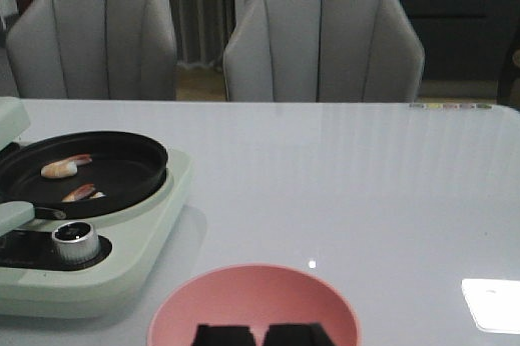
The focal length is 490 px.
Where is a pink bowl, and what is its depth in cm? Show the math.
Position in the image: (256, 295)
Edge pixels: (148, 332), (350, 306)
Span in pixels = √((350 − 148)² + (332 − 306)²) = 204 px
Physical span ≈ 14.4 cm
Distance = focal length × physical span ÷ span in pixels = 490 × 14.4 ÷ 204 = 34.6 cm
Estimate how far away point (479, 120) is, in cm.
78.8
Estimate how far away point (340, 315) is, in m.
0.359
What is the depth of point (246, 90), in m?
1.210
